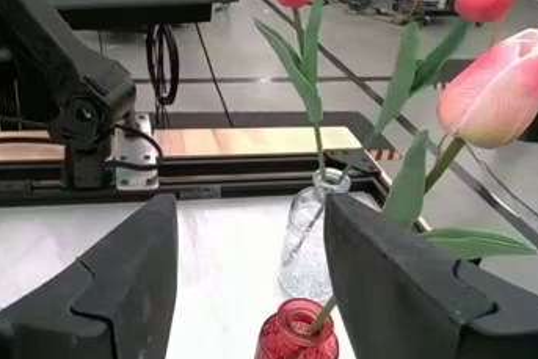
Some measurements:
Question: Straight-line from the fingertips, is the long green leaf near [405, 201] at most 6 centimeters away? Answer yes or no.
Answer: No.

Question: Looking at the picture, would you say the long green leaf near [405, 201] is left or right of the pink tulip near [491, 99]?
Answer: Left.

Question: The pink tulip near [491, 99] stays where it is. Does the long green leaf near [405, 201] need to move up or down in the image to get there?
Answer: Up.

